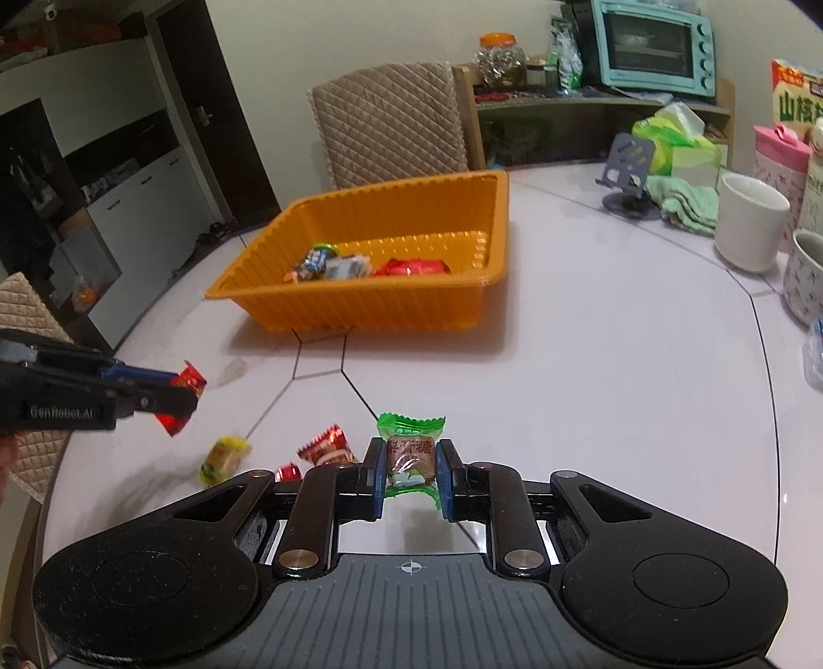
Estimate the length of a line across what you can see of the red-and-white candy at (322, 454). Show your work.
Actual span: about 3.0 cm
Edge pixels: (307, 462), (347, 442)
Span in pixels = sqrt((347 - 307)^2 + (462 - 442)^2) = 45 px
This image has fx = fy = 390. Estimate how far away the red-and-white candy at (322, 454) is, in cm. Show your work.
Distance = focal length * actual span / span in pixels = 390 * 3.0 / 45 = 26.0 cm
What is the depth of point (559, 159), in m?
1.17
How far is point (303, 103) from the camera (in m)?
1.11
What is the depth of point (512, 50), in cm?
86.0
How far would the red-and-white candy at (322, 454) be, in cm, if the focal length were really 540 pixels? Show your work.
Distance = focal length * actual span / span in pixels = 540 * 3.0 / 45 = 36.0 cm
